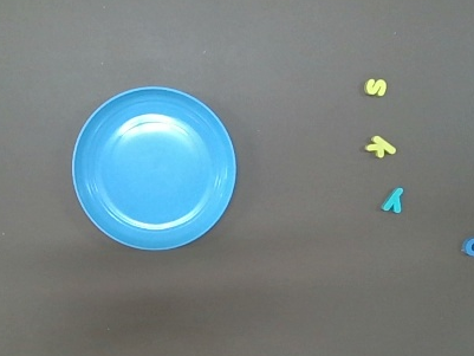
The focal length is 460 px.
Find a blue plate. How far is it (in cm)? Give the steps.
Pixel: (154, 172)
Edge pixels: (72, 168), (235, 168)
Span in pixels = 235 - 72 = 163 px
True span ≈ 19.7 cm
Distance = focal length · true span / span in pixels = 460 · 19.7 / 163 = 55.6 cm
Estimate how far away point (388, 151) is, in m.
0.579
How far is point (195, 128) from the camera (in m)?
0.564
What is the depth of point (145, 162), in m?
0.570
